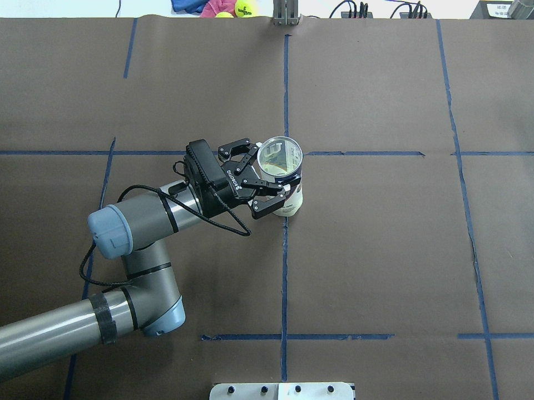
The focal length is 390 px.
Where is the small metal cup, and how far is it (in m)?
(518, 9), 1.077 m
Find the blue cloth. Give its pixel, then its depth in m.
(191, 6), 1.178 m
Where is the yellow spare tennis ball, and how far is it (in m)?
(243, 8), 1.121 m
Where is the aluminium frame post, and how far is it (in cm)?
(285, 11), 98.9 cm
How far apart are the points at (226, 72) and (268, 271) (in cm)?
51.4
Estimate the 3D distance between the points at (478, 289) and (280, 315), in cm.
40.4
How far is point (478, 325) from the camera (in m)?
0.766
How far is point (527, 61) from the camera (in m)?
0.991
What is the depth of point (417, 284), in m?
0.792
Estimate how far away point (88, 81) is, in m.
0.970
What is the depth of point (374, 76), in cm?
97.8
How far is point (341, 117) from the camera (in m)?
0.934
